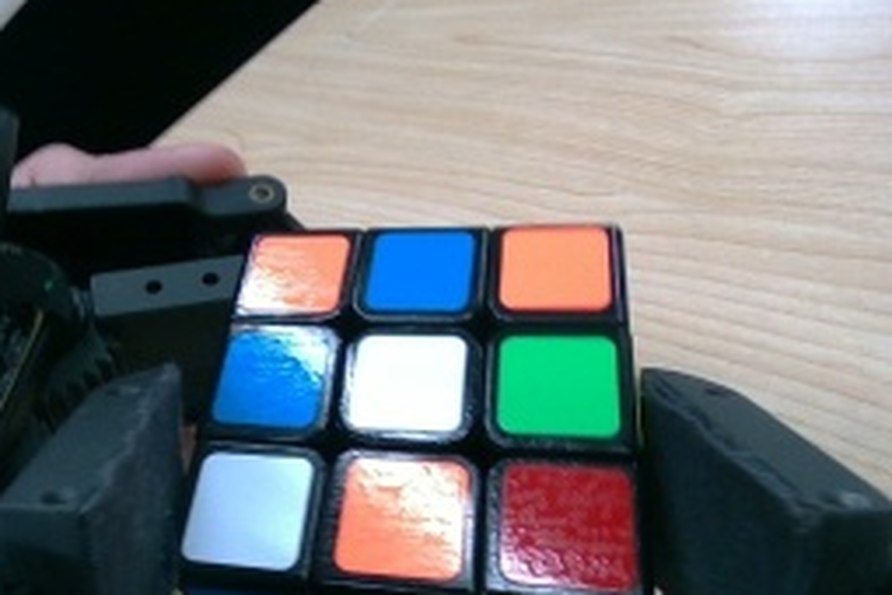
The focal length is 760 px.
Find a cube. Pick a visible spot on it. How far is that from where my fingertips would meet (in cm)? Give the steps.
Where the fingertips would meet: pixel (404, 418), depth ~ 11.2 cm
Cube: pixel (418, 428), depth ~ 8.9 cm
Forward = object depth - fingertip depth = 8.9 - 11.2 = -2.3 cm
Right of the fingertips ~ 0.0 cm
Down from the fingertips ~ 0.0 cm
Distance = sqrt(forward**2 + right**2 + down**2) = sqrt((-2.3)**2 + 0.0**2 + 0.0**2) = 2.3 cm
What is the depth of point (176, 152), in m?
0.154
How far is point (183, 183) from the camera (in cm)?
14.2
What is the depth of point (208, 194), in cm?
14.7
